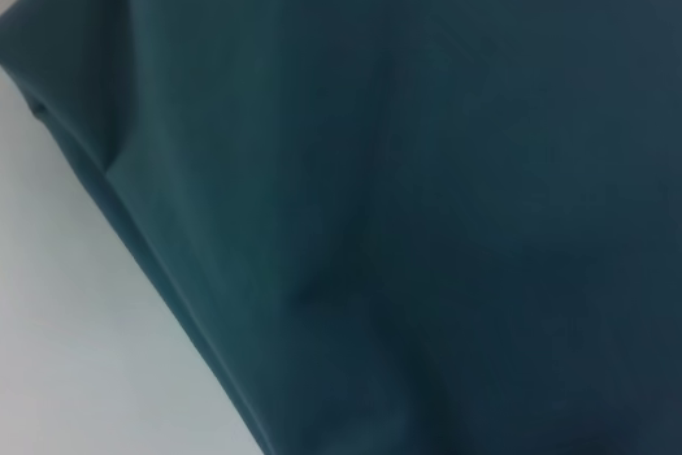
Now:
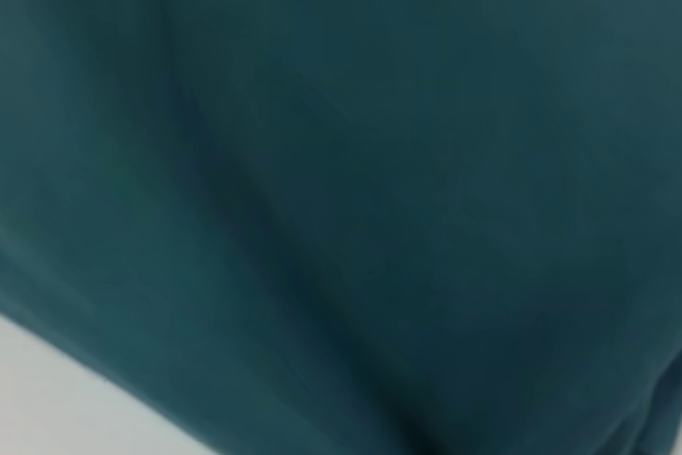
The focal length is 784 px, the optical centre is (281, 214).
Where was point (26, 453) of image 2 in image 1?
out of view
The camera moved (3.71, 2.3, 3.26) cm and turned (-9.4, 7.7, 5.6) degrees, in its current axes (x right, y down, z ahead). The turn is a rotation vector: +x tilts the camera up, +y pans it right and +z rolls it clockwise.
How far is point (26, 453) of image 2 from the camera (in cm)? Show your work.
In image 1: out of view, so can't triangulate
Estimated depth: about 22.7 cm
